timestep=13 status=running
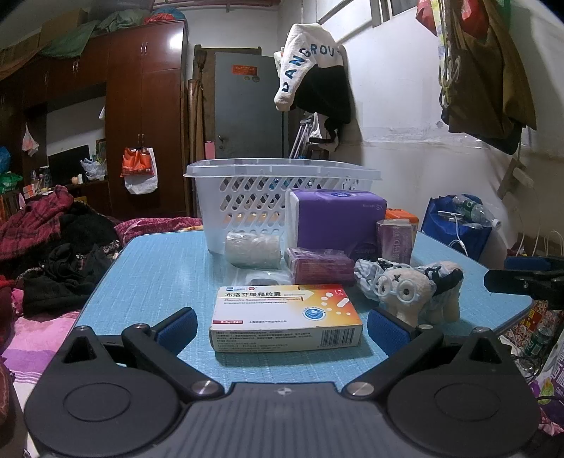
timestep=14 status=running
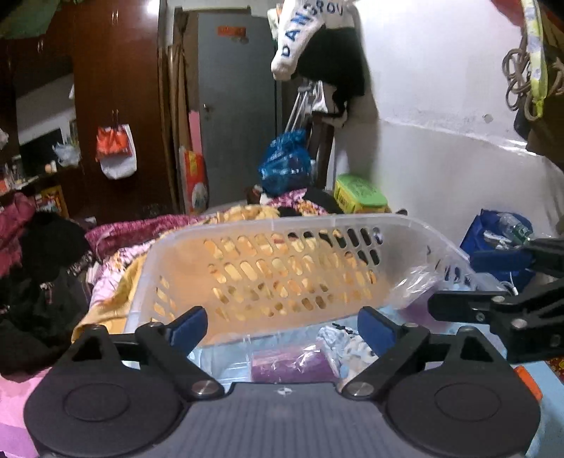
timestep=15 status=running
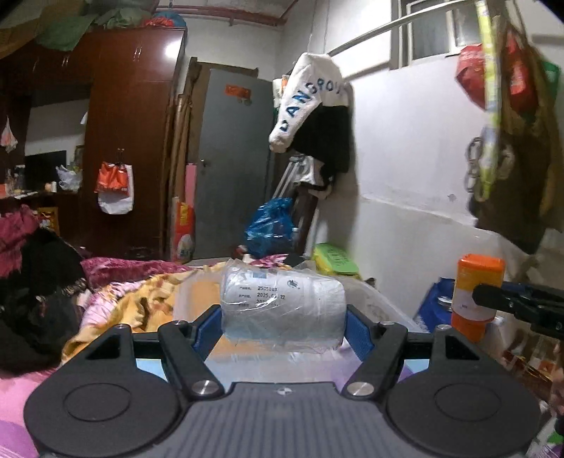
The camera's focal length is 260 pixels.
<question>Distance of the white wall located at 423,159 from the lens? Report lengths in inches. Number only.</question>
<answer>35.3</answer>
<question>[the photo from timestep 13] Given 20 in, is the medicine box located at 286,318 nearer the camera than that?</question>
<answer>yes</answer>
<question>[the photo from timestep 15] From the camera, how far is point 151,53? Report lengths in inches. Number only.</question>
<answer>62.5</answer>
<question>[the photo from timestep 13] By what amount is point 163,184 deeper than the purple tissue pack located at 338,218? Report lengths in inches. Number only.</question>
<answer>75.7</answer>
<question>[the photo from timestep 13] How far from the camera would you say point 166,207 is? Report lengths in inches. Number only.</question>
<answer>90.6</answer>
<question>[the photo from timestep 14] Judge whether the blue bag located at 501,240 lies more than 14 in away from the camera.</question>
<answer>yes</answer>
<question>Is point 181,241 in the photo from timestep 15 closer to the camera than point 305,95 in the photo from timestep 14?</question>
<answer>no</answer>
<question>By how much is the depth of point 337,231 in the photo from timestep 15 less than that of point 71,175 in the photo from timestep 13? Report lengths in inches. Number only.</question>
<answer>21.2</answer>
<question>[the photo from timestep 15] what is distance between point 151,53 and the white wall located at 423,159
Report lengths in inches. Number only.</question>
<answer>89.9</answer>
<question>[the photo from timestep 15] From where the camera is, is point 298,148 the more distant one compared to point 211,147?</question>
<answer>no</answer>
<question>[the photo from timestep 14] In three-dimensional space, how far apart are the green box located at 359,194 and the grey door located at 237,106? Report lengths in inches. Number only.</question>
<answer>67.7</answer>
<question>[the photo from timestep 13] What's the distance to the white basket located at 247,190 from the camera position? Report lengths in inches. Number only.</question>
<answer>13.2</answer>
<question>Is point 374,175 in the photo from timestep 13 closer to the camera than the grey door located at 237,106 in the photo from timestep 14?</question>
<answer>yes</answer>
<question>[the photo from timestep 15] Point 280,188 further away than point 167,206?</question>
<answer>no</answer>
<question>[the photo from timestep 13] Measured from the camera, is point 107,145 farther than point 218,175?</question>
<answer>yes</answer>
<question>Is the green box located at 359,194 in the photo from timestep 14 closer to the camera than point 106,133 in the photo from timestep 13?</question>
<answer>yes</answer>
